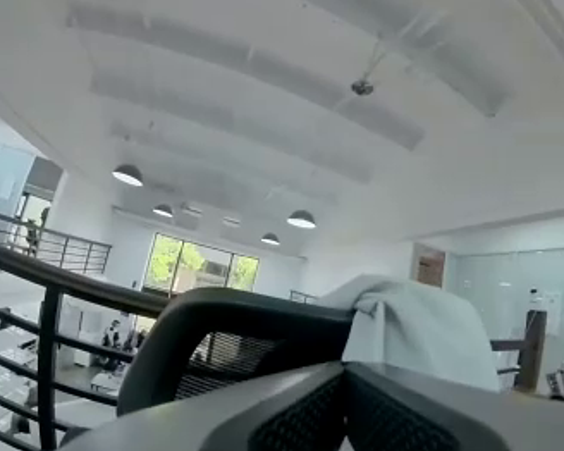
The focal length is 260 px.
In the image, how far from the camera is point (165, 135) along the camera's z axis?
5256mm

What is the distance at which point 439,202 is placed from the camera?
3104 mm

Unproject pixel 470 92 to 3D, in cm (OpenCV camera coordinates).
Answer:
(209.7, -159.4, 229.1)

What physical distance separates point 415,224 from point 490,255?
6.248 feet

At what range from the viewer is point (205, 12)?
106.51 inches

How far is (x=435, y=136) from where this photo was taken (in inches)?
135.13

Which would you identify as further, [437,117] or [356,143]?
[356,143]

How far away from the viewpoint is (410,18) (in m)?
1.94

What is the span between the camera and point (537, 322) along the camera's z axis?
4.949 ft

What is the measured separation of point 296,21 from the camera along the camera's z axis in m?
2.52

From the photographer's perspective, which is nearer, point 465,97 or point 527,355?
point 527,355

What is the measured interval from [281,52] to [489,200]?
124.18 inches

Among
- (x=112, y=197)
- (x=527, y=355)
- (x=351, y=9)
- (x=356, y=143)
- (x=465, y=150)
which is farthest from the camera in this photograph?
(x=112, y=197)

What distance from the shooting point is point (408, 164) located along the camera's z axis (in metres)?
4.00

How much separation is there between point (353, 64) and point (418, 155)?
6.153 ft

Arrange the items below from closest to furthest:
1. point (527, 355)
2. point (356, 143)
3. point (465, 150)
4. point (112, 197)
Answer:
point (527, 355)
point (465, 150)
point (356, 143)
point (112, 197)

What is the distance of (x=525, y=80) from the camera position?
1.84m

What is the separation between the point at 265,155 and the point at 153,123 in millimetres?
2351

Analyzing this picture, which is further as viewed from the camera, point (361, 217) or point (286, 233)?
point (286, 233)

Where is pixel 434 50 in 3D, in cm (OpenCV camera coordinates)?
(152.5, -190.6, 213.9)

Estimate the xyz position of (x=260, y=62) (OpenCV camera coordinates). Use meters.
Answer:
(-0.373, -2.241, 3.323)

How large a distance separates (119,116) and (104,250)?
13.911ft

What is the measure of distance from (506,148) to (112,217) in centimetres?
931.2
